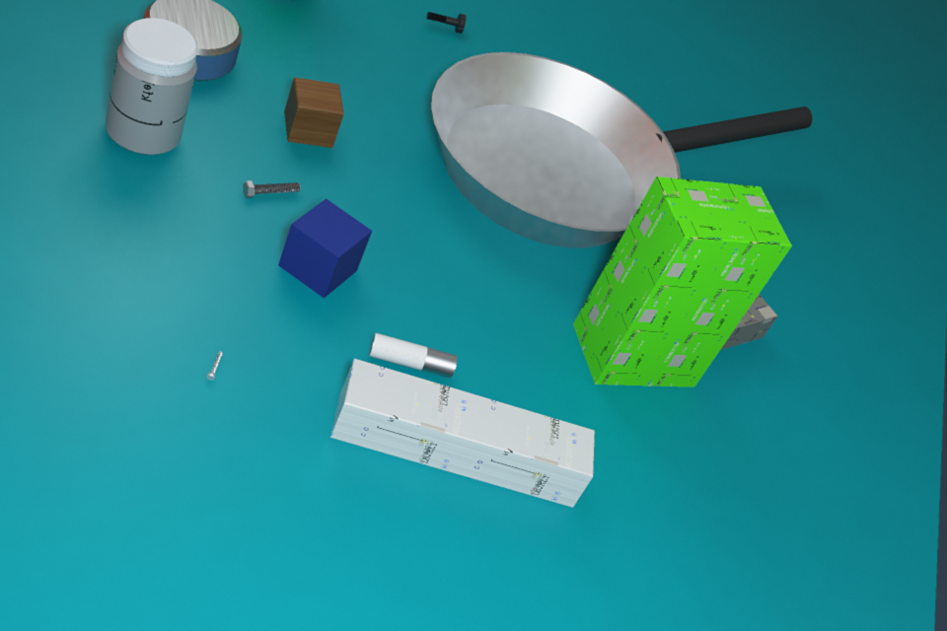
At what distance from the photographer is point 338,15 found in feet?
4.251

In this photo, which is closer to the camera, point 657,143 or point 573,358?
point 573,358

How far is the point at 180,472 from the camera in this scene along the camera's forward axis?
87.9 centimetres

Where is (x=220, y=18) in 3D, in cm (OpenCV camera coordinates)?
(-22.3, -26.2, 117.1)

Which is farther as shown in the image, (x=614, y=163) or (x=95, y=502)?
(x=614, y=163)

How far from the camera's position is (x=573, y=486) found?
951 mm

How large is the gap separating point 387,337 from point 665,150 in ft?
1.276

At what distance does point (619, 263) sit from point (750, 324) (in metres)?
0.165

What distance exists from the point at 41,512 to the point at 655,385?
49.3 centimetres

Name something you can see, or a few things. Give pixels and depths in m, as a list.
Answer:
- cube (325, 247): 1.001 m
- bolt (268, 188): 1.081 m

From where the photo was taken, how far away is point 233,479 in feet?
2.916

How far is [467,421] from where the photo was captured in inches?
36.90

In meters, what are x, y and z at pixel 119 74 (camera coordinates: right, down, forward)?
(-0.272, -0.186, 1.025)

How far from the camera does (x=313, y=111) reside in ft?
3.679

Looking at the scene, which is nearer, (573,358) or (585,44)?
(573,358)

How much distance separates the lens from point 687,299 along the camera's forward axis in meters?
1.005

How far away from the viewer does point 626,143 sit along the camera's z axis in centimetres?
127.6

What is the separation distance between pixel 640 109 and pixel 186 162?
1.451ft
